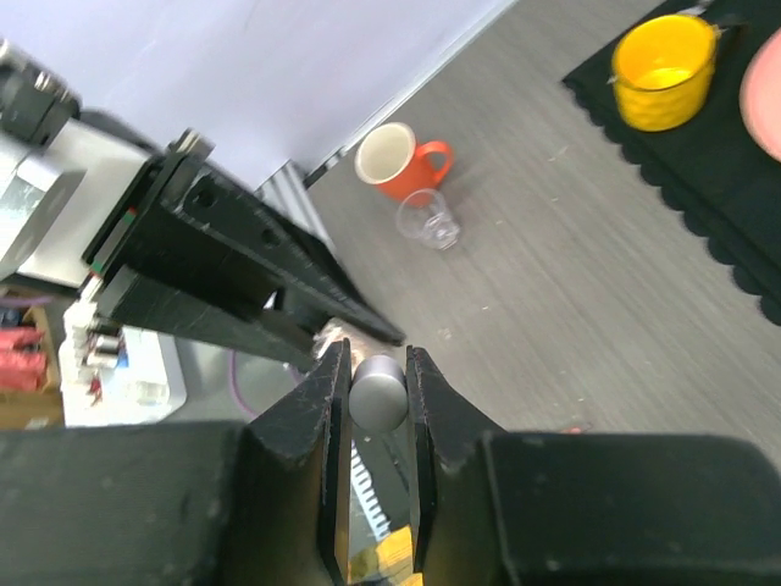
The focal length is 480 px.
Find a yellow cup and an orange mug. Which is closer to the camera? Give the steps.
Yellow cup: pixel (665, 57), depth ≈ 51.9 cm
Orange mug: pixel (392, 161), depth ≈ 62.5 cm
Comparison: 51.9 < 62.5
Closer: yellow cup
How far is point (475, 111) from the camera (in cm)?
66.9
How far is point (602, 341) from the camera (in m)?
0.52
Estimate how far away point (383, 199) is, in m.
0.71
